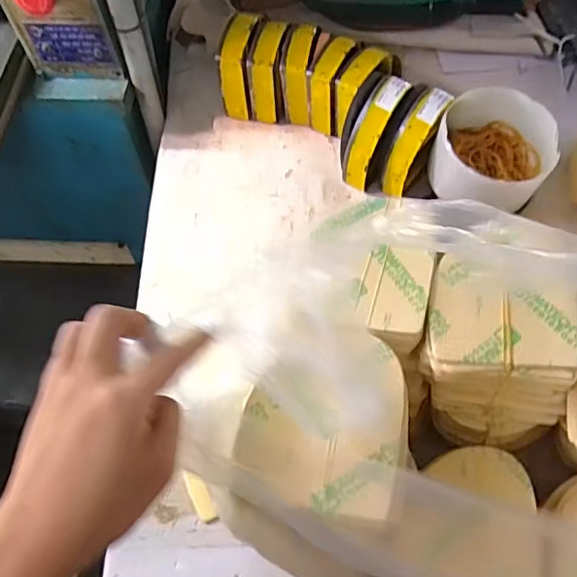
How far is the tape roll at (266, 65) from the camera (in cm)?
70.3
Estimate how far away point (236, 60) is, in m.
0.686
